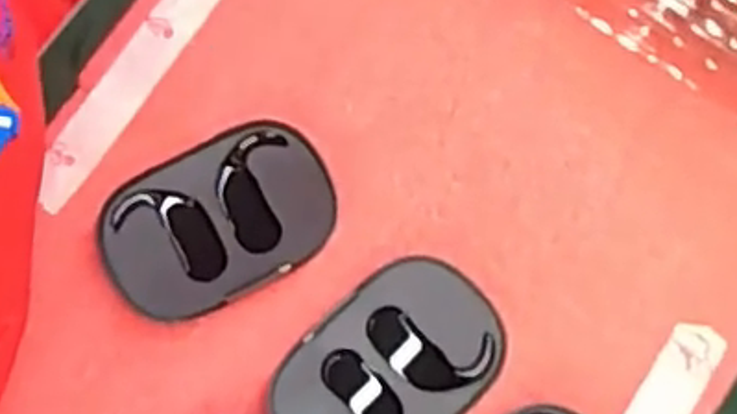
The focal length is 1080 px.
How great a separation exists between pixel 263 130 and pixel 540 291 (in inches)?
4.77

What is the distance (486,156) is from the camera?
16.85 inches

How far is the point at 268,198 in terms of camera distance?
404mm

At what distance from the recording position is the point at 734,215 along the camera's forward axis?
0.431m

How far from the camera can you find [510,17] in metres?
0.439

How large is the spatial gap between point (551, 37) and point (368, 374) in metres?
0.154

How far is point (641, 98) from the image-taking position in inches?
17.16

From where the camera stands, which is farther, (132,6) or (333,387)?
(132,6)

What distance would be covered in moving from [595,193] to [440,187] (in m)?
0.060

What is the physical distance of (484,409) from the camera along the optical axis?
1.291ft

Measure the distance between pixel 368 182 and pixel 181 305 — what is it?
8.9cm

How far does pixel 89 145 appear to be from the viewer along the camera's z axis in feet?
1.353

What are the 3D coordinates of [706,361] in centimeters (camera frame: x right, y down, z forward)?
(12.6, 5.8, 41.5)

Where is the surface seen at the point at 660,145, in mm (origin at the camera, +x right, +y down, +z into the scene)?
(114, -24, 434)

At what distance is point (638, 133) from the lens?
0.434 meters

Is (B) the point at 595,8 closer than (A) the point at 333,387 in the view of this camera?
No

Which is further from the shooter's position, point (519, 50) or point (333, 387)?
point (519, 50)

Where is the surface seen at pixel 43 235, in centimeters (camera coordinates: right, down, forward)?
(-12.4, 1.1, 40.4)

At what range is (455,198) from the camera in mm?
424

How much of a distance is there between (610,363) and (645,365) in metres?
0.013

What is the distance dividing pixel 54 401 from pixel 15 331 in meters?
0.083
